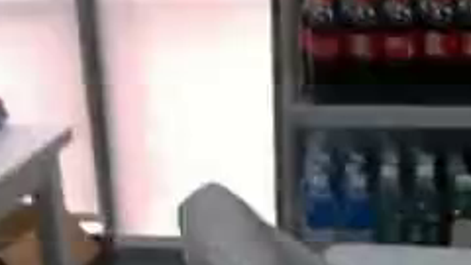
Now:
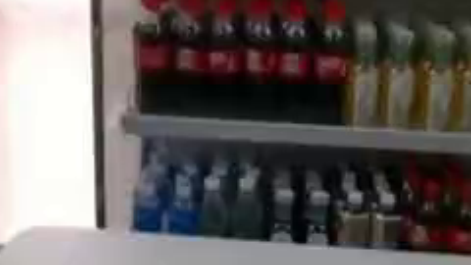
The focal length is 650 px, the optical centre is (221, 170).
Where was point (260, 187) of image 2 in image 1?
[437, 173]
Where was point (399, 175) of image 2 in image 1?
out of view
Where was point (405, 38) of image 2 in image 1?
out of view
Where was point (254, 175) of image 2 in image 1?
[430, 162]
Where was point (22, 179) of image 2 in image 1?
[162, 171]
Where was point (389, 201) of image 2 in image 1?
out of view
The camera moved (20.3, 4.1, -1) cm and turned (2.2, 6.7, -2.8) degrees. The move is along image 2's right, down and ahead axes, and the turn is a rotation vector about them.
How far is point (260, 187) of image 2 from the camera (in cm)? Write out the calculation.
In image 1: (437, 173)
Lens distortion: small
Corrected for the turn = (437, 173) rotated by (-2.2, -6.7, 2.8) degrees = (355, 206)
Parallax in x = 355 − 260 = 95 px
Pixels from centre = 355 − 221 = 134 px
Depth = (focal length × move right − pixels from centre × move ahead) / parallax = (650 × 20.3 − 134 × (-1)) / 95 = (13195 − (-134)) / 95 = 13329 / 95 = 140.3 cm
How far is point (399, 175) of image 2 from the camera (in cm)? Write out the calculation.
In image 1: out of view, so can't triangulate
Depth by eye ≈ 144.3 cm
